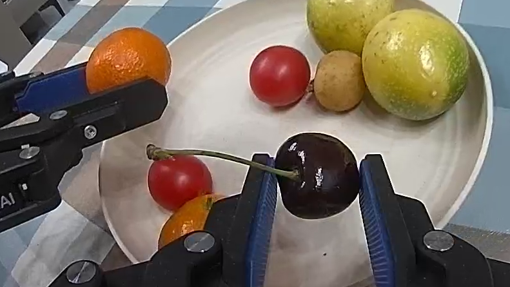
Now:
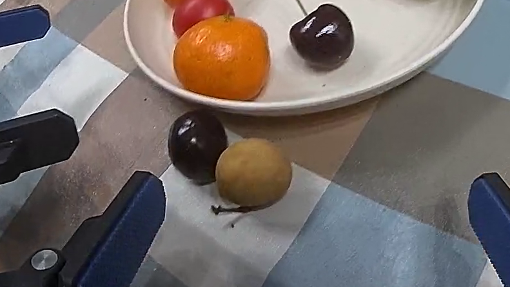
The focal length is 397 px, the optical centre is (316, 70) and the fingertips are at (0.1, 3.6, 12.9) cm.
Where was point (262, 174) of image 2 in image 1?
out of view
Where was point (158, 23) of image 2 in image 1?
[135, 184]
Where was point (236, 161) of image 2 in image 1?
out of view
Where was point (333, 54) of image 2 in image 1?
[327, 210]
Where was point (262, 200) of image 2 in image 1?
out of view
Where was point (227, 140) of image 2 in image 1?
out of view
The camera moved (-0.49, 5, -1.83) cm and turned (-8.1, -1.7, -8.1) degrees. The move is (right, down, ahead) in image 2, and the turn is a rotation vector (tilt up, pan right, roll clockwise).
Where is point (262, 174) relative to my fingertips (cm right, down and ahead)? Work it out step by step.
In image 1: out of view, so can't triangulate
Estimated depth ≈ 14.4 cm
Right of the camera = (x - centre x) * depth / focal length = (262 - 316) * 14.4 / 397 = -2.0 cm
Down from the camera = (y - centre y) * depth / focal length = (174 - 70) * 14.4 / 397 = 3.8 cm
Offset = (right, down, depth) - fingertips = (-2.0, 3.8, 14.4) - (0.1, 3.6, 12.9) = (-2.1, 0.2, 1.5) cm
Would closing now pinch that exact spot? maybe
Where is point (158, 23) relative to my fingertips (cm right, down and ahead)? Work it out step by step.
In image 1: (135, 184)
Lens distortion: too large to triangulate
Estimated depth ≈ 23.0 cm
Right of the camera ≈ -9.7 cm
Down from the camera ≈ -2.9 cm
Offset = (right, down, depth) - fingertips = (-9.7, -2.9, 23.0) - (0.1, 3.6, 12.9) = (-9.8, -6.5, 10.1) cm
Would closing now pinch that exact spot? no
